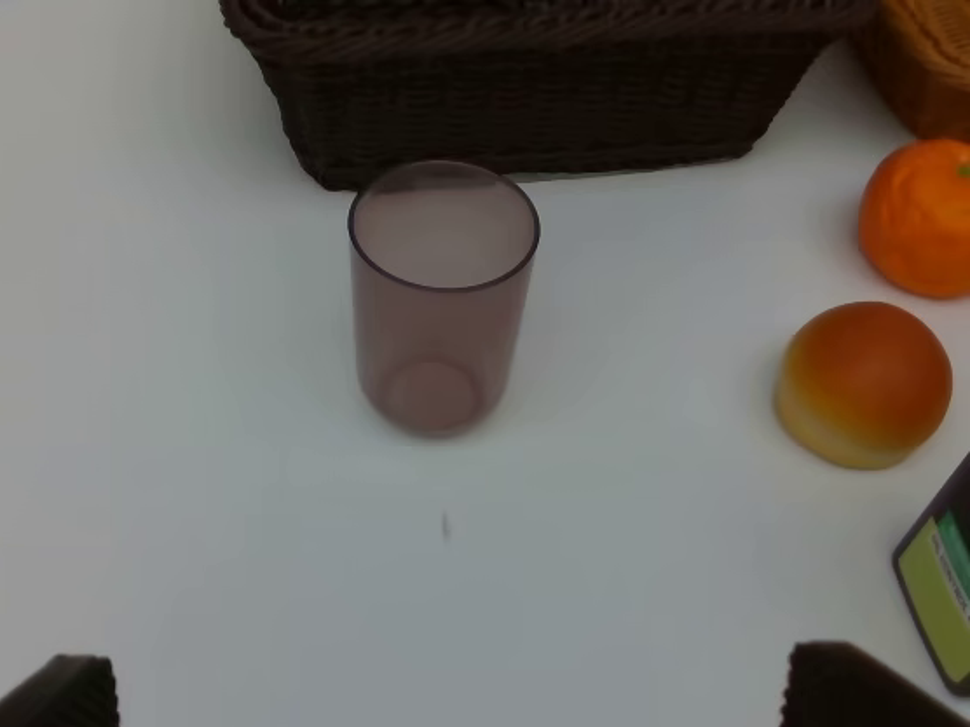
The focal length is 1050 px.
- As the camera sees it, on which side, right or left, is the orange at column 913, row 225 free to be touched without a sideways swipe also catching the cup?
= right
- After rotating the image 180 degrees, does the cup appear to the left of the orange at column 913, row 225?
= no
